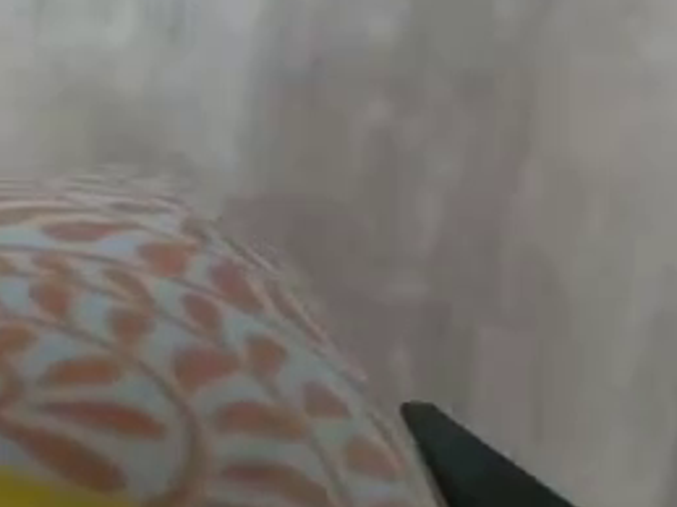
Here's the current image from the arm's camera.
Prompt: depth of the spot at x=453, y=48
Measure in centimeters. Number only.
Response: 15.8

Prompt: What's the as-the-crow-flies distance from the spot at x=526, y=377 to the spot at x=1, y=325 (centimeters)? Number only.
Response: 12.7

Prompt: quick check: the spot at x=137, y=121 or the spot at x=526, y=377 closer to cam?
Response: spot at x=137, y=121

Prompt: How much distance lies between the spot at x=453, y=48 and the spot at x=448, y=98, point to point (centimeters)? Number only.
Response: 0.9

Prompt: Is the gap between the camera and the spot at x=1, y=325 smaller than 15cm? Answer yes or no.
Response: yes

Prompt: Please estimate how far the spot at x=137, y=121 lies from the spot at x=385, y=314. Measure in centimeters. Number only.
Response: 5.7

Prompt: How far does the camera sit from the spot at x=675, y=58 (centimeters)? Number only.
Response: 17.0

